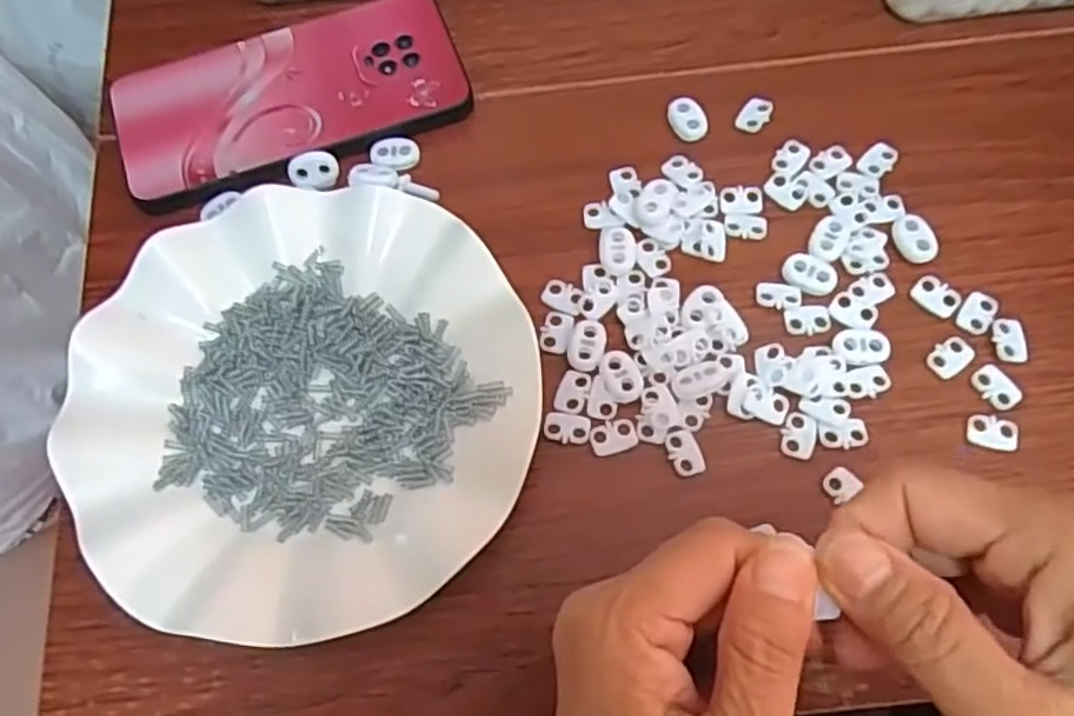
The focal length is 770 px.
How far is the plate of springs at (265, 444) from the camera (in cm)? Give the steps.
Endpoints: (56, 416), (542, 416)
Physical size ≈ 19.4 cm
Apparent size = 542 - 56 = 486 px
Distance = focal length * physical size / apparent size = 770 * 19.4 / 486 = 30.7 cm
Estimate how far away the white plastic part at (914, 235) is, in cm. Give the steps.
Endpoints: (914, 214), (914, 264)
Physical size ≈ 2.2 cm
Apparent size = 264 - 214 = 50 px
Distance = focal length * physical size / apparent size = 770 * 2.2 / 50 = 33.9 cm
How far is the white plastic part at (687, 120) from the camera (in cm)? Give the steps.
Endpoints: (687, 96), (687, 143)
Physical size ≈ 2.2 cm
Apparent size = 143 - 96 = 47 px
Distance = focal length * physical size / apparent size = 770 * 2.2 / 47 = 36.0 cm
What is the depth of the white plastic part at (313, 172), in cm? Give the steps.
Endpoints: (286, 170), (340, 170)
Physical size ≈ 2.5 cm
Apparent size = 340 - 286 = 54 px
Distance = focal length * physical size / apparent size = 770 * 2.5 / 54 = 35.6 cm
